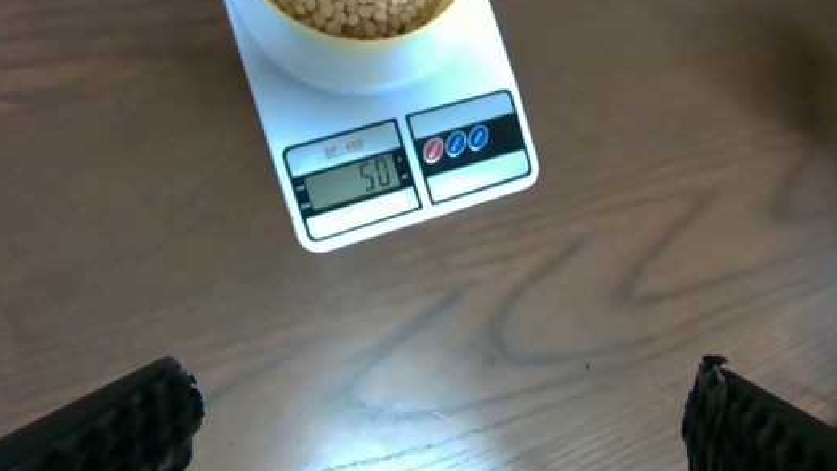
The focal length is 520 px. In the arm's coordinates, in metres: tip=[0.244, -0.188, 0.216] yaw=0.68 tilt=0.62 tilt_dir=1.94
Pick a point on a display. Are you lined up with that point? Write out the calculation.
Display: pixel (359, 180)
Spot straight below the gripper: (366, 316)
Error right in the image ~ -0.008 m
Error up in the image ~ 0.080 m
Image right, in the arm's axes = (cos(yaw), sin(yaw)) = (cos(0.68), sin(0.68)) = (0.778, 0.629)
Image up, in the arm's axes = (-sin(yaw), cos(yaw)) = (-0.629, 0.778)
Move = error right * image right + error up * image up = -0.008 * (0.778, 0.629) + 0.080 * (-0.629, 0.778) = (-0.057, 0.057) m
New position = tip + move = (0.244, -0.188) + (-0.057, 0.057) = (0.187, -0.131) m
Length of the move = sqrt((-0.057)**2 + 0.057**2) = 0.081 m
Lined up (within 0.02 m)? 0.081 >= 0.02, so no
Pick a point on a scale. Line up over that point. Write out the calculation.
Scale: pixel (396, 156)
Spot straight below the gripper: (366, 316)
Error right in the image ~ 0.013 m
Error up in the image ~ 0.095 m
Image right, in the arm's axes = (cos(yaw), sin(yaw)) = (cos(0.68), sin(0.68)) = (0.778, 0.629)
Image up, in the arm's axes = (-sin(yaw), cos(yaw)) = (-0.629, 0.778)
Move = error right * image right + error up * image up = 0.013 * (0.778, 0.629) + 0.095 * (-0.629, 0.778) = (-0.050, 0.082) m
New position = tip + move = (0.244, -0.188) + (-0.050, 0.082) = (0.194, -0.106) m
Length of the move = sqrt((-0.050)**2 + 0.082**2) = 0.096 m
Already lined up (within 0.02 m)? 0.096 >= 0.02, so no
